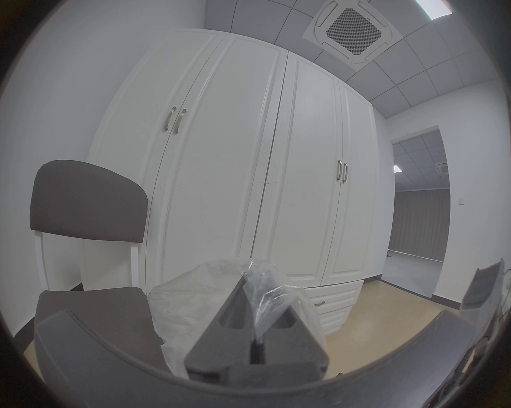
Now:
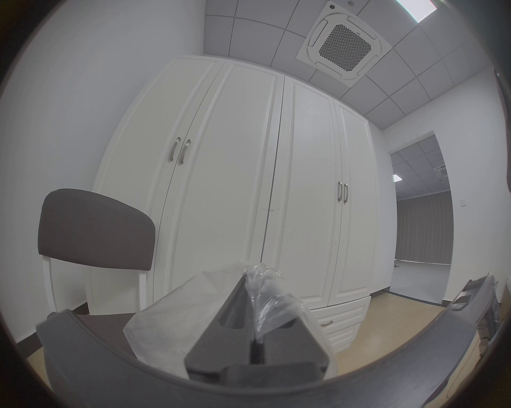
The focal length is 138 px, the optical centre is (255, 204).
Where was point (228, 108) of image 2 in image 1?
[227, 80]
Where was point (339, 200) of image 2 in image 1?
[338, 179]
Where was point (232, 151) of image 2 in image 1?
[229, 122]
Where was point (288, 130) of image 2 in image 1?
[288, 105]
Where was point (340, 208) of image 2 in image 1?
[338, 187]
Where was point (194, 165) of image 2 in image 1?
[189, 135]
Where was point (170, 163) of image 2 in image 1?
[165, 133]
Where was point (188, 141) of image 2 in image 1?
[184, 111]
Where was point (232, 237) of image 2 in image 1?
[226, 209]
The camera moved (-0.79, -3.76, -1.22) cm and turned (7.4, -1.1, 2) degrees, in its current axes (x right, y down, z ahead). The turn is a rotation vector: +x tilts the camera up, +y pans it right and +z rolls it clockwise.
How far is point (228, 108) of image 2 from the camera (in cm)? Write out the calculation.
Match in image 1: (227, 80)
Lens distortion: too large to triangulate
Estimated depth ≈ 56.9 cm
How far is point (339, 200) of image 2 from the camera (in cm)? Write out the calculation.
Match in image 1: (338, 179)
Lens distortion: too large to triangulate
Estimated depth ≈ 64.4 cm
